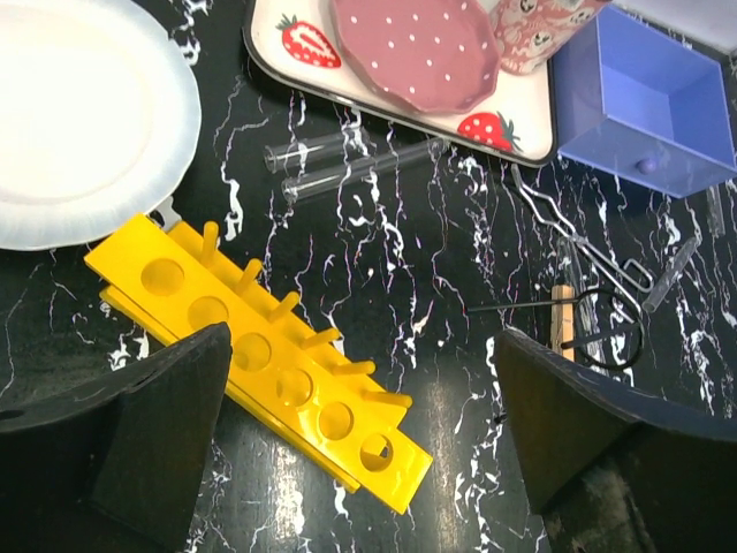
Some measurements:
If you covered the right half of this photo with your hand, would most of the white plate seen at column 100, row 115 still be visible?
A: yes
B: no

A

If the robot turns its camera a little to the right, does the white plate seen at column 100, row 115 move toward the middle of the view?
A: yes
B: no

B

